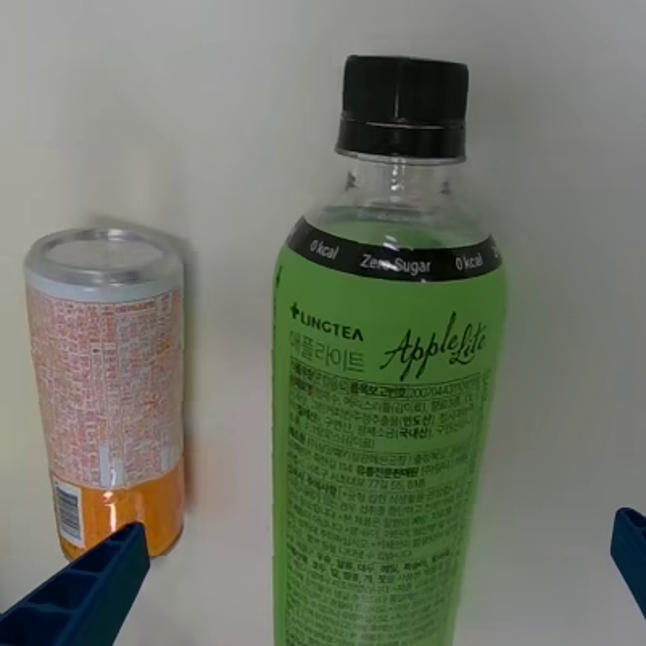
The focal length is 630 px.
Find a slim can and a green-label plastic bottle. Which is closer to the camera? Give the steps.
Slim can: at (107, 390), depth: about 22.1 cm
Green-label plastic bottle: at (389, 463), depth: about 16.0 cm
Comparison: 16.0 < 22.1
Closer to the camera: green-label plastic bottle
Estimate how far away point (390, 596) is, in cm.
18.0
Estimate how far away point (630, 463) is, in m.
0.196
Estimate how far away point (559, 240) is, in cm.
18.1
